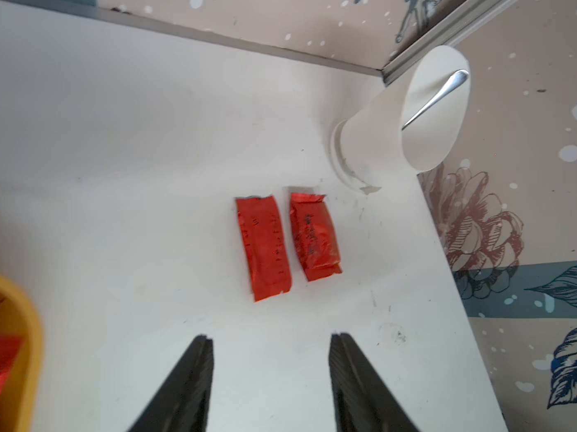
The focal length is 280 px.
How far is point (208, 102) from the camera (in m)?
0.346
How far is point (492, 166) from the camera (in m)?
0.511
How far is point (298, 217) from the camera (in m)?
0.341
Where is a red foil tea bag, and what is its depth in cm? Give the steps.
Location: (315, 245)
Edge pixels: (293, 238), (334, 230)
Span in pixels = √((334 - 293)² + (238 - 230)²) = 42 px
Physical span ≈ 5.5 cm
Depth = focal length · physical span / span in pixels = 280 · 5.5 / 42 = 36.7 cm
